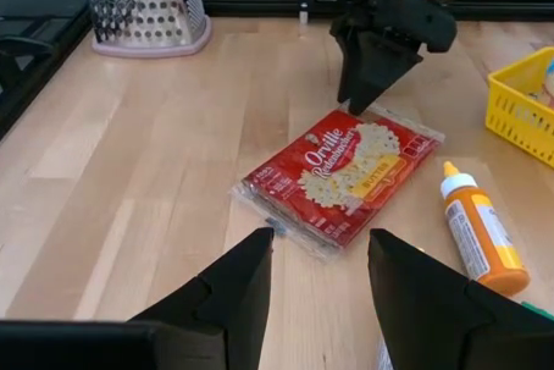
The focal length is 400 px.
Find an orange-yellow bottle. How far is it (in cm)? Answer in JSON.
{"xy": [491, 258], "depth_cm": 26.0}
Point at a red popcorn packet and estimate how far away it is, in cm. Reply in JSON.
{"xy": [328, 182], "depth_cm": 33.8}
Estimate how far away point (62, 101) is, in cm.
44.0
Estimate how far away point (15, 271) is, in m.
0.289
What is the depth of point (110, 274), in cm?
28.8
